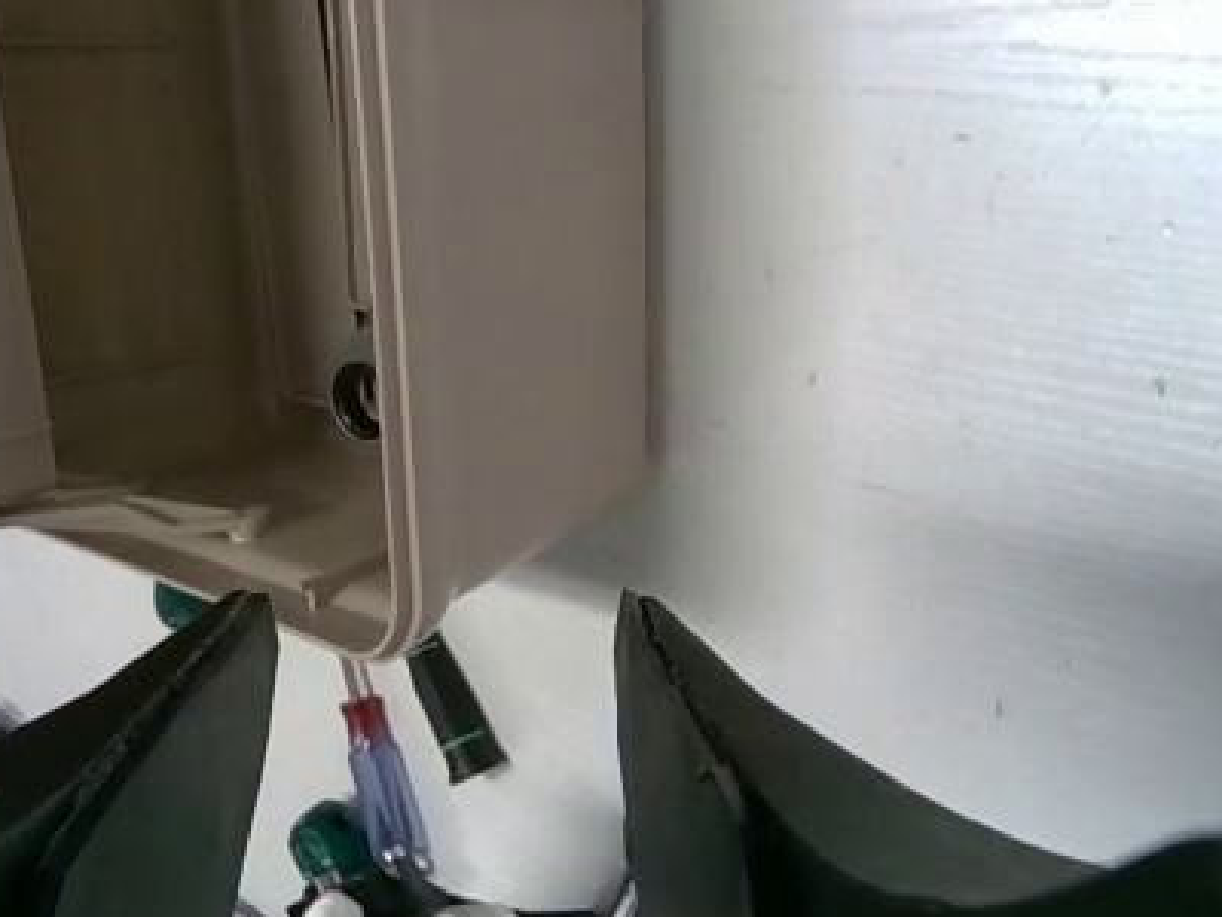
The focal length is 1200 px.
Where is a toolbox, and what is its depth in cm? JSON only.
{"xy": [499, 191], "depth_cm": 26.7}
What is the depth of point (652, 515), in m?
0.35
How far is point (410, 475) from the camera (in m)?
0.26
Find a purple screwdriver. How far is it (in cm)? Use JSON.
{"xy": [389, 790], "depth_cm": 46.8}
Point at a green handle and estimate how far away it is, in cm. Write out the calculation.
Location: (328, 839)
Endpoints: (293, 863), (365, 835)
Size in the image = sqrt((365 - 293)^2 + (863 - 835)^2) = 77 px
True size ≈ 3.2 cm
Depth = focal length * true size / size in the image = 1200 * 3.2 / 77 = 49.9 cm
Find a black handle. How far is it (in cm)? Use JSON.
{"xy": [456, 713], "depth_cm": 42.4}
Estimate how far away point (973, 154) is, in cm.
26.3
